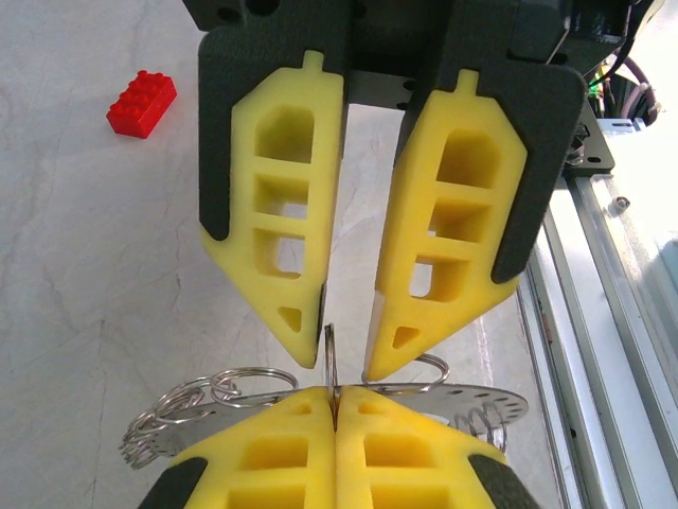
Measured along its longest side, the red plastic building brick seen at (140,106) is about 2.6 in.
